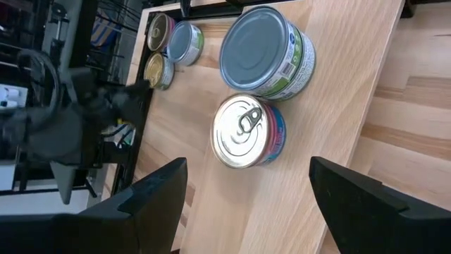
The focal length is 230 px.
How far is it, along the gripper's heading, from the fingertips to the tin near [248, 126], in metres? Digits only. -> 0.137
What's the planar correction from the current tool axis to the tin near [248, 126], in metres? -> right 0.010, down 0.030
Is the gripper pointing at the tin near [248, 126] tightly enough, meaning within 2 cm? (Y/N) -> N
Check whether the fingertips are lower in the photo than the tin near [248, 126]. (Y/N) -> Y
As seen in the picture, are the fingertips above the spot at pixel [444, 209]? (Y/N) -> Y
